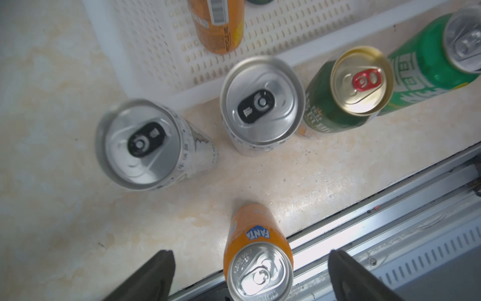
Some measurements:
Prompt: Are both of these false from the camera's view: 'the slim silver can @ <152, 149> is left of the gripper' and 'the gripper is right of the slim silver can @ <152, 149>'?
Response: no

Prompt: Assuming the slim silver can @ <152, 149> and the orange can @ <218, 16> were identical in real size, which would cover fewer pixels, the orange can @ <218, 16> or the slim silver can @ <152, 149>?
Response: the orange can

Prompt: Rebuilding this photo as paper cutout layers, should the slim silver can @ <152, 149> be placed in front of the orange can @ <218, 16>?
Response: yes

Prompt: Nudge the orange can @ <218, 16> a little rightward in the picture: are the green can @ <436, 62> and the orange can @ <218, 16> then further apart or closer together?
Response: closer together

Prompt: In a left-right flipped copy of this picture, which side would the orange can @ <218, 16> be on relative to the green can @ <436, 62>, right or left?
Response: right

